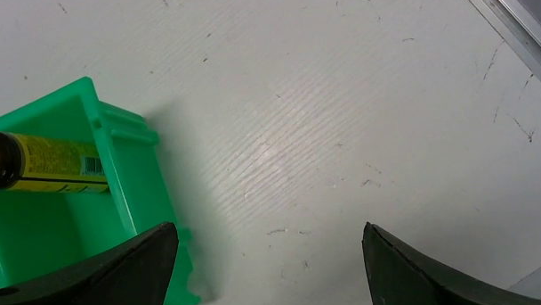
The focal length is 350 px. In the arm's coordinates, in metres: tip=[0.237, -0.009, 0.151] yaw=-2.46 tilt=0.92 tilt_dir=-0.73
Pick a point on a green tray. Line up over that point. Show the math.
Green tray: at (49, 230)
Spot straight below the gripper: (311, 216)
Offset right in the image: about -0.220 m
Offset up in the image: about -0.014 m
Image right, in the arm's axes = (cos(yaw), sin(yaw)) = (cos(-2.46), sin(-2.46)) = (-0.777, -0.630)
Image up, in the arm's axes = (-sin(yaw), cos(yaw)) = (0.630, -0.777)
Move = offset right * image right + offset up * image up = -0.220 * (-0.777, -0.630) + (-0.014) * (0.630, -0.777) = (0.162, 0.149) m
Goal = tip + move = (0.237, -0.009) + (0.162, 0.149) = (0.399, 0.140) m
Length of the move = sqrt(0.162^2 + 0.149^2) = 0.220 m
Lined up before moving (within 0.02 m)? 0.220 >= 0.02, so no
